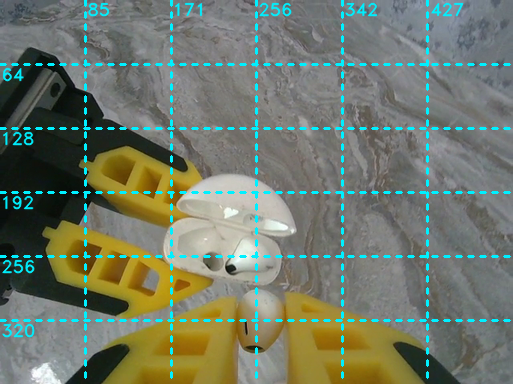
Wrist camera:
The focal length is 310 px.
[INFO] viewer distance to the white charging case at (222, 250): 12.2 cm
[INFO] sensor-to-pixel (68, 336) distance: 27.8 cm
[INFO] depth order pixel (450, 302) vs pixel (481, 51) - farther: pixel (481, 51)
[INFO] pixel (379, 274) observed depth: 31.8 cm
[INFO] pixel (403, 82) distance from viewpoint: 44.7 cm
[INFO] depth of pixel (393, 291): 31.1 cm
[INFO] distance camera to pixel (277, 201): 12.1 cm
